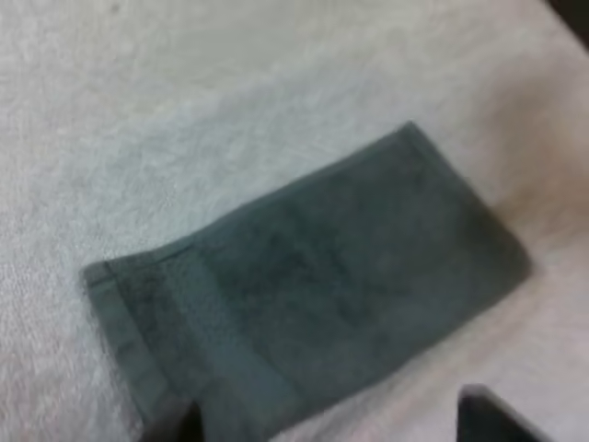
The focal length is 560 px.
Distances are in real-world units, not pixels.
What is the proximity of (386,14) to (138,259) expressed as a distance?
0.956 feet

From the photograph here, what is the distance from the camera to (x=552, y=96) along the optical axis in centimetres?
49.7

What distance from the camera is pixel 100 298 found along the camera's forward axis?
0.307 m

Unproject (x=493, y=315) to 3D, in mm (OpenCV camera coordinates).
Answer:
(133, 59, 397)

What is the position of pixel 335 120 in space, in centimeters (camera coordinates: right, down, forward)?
(2.2, -8.1, 41.0)

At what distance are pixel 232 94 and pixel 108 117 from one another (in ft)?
0.280

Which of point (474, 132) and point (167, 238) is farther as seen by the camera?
point (474, 132)

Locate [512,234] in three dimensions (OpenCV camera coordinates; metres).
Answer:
(0.156, 0.003, 0.425)

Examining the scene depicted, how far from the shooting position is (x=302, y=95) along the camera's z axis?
0.408 meters

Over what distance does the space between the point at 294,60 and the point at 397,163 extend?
108 millimetres

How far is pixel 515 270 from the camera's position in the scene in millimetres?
412

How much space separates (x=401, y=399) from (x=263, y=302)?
4.16 inches

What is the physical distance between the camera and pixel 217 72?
1.285 ft

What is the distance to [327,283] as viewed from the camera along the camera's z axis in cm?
35.5

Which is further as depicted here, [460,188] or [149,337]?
[460,188]

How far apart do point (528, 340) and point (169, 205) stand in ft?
0.868

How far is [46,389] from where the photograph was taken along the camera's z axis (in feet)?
0.938

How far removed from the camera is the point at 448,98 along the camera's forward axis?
45.3 cm

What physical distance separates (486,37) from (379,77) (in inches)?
4.91

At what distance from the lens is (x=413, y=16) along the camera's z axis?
1.557 ft
